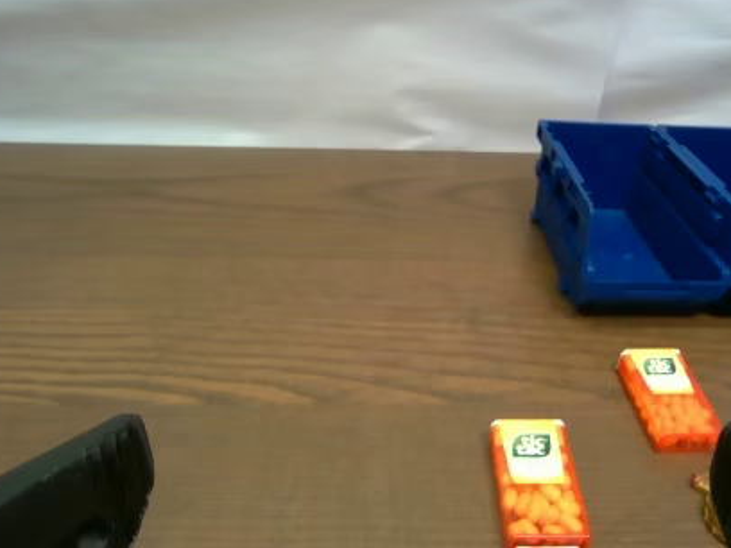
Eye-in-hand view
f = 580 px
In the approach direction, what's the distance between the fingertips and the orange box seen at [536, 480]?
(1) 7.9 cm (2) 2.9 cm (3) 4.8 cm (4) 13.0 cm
4
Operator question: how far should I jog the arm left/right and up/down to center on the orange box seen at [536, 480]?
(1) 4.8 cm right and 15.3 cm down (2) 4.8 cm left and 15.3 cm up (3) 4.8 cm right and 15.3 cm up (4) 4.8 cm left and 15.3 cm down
1
